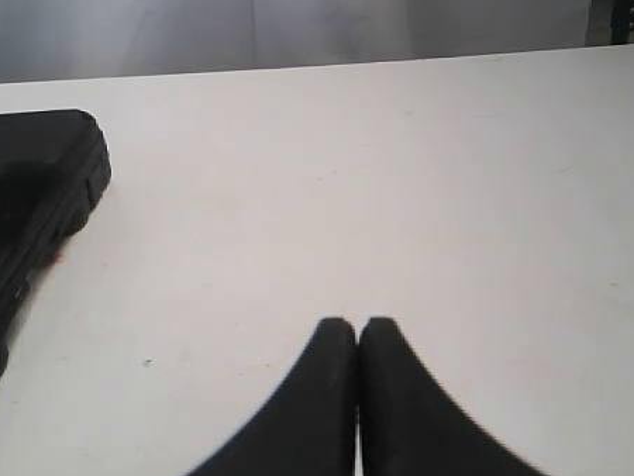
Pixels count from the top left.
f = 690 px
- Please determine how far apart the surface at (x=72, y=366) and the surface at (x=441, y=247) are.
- About 22.1 centimetres apart.
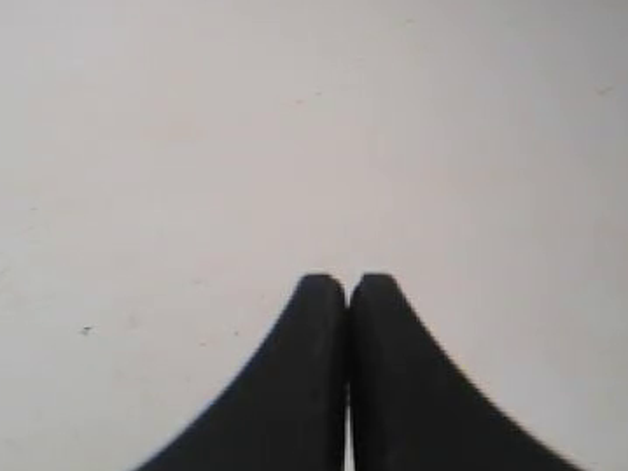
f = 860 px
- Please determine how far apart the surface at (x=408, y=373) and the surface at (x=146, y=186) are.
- About 37.4 centimetres apart.
